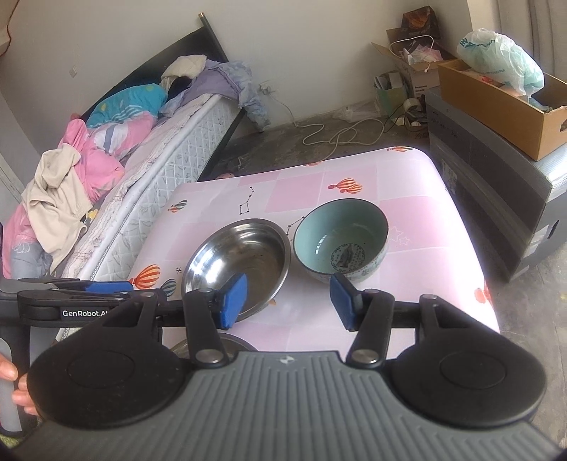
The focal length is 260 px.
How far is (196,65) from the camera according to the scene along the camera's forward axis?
144.6 cm

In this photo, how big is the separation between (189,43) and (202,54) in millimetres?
132

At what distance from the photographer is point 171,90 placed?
4.760ft

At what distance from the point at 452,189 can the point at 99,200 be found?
1332 millimetres

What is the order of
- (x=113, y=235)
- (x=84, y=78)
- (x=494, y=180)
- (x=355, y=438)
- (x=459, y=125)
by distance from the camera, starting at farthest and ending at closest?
(x=84, y=78) > (x=113, y=235) > (x=459, y=125) > (x=494, y=180) > (x=355, y=438)

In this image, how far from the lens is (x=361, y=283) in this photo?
0.31 meters

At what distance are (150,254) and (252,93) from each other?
1.21 m

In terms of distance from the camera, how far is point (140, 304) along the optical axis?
7.8 centimetres

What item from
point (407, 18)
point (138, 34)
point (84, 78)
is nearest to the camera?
point (407, 18)

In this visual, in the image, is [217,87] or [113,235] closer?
[113,235]

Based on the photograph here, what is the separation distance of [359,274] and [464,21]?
47.75 inches

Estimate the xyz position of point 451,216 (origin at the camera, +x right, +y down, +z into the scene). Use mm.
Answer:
(236, 1, 331)

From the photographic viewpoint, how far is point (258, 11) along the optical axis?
127.8 cm

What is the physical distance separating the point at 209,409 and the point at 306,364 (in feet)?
0.08

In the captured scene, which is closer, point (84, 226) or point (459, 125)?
point (459, 125)

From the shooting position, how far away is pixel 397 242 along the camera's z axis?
0.33m

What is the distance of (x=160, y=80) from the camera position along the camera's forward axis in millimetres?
1553

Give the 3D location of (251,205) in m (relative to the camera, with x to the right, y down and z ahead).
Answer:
(-0.070, -0.019, 0.509)

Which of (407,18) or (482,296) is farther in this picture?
(407,18)

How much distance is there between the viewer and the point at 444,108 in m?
0.67

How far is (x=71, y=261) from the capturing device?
0.57 metres

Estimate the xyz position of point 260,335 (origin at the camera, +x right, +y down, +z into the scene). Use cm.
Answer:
(-3.4, 15.2, 31.0)

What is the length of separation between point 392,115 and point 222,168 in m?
1.10
